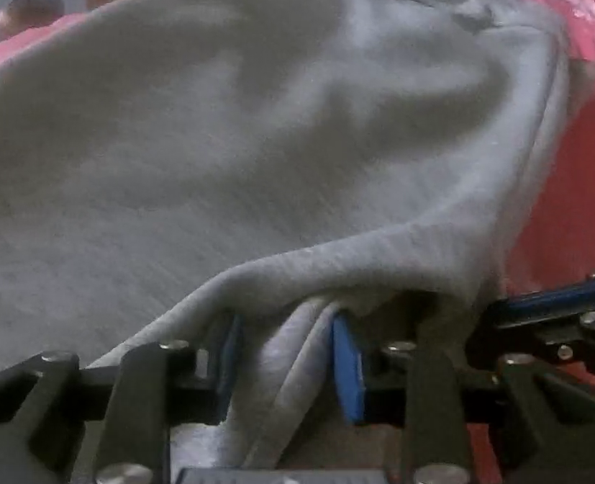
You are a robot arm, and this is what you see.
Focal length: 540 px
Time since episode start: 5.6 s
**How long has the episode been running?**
5.6 s

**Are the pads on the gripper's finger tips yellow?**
No, they're blue.

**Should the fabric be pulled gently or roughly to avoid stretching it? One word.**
Gently

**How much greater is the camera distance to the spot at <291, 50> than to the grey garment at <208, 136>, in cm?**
4.9 centimetres.

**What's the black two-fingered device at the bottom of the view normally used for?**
Gripping and picking things up.

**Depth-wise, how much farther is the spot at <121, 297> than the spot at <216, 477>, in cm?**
12.2 centimetres.

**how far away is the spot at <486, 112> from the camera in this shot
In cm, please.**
28.6 centimetres.

